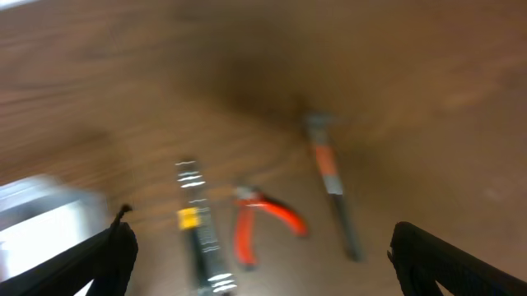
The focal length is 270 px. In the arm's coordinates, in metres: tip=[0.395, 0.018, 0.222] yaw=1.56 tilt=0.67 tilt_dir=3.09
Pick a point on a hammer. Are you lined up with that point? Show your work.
Hammer: at (317, 119)
Going straight down, the gripper lands at: (254, 221)
Error right in the image ≈ 0.080 m
Error up in the image ≈ 0.129 m
Image right, in the arm's axes = (cos(yaw), sin(yaw)) = (cos(1.56), sin(1.56)) = (0.011, 1.000)
Image up, in the arm's axes = (-sin(yaw), cos(yaw)) = (-1.000, 0.011)
Move = error right × image right + error up × image up = 0.080 × (0.011, 1.000) + 0.129 × (-1.000, 0.011) = (-0.128, 0.081) m
New position = tip + move = (0.395, 0.018) + (-0.128, 0.081) = (0.267, 0.099) m
Distance to move = √((-0.128)² + 0.081²) = 0.151 m
Lined up (within 0.02 m)? 0.151 ≥ 0.02, so no
